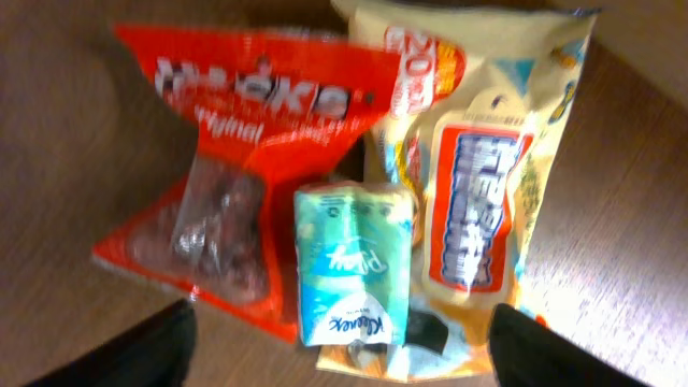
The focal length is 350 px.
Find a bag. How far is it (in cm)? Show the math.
Pixel: (283, 95)
Endpoints: (204, 299), (260, 33)
Span in pixels = sqrt((260 - 204)^2 + (299 - 33)^2) = 272 px
Actual span ≈ 12.3 cm
Depth = focal length * actual span / span in pixels = 350 * 12.3 / 272 = 15.8 cm
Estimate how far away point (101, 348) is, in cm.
6.6
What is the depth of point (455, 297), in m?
0.18
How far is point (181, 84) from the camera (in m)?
0.15
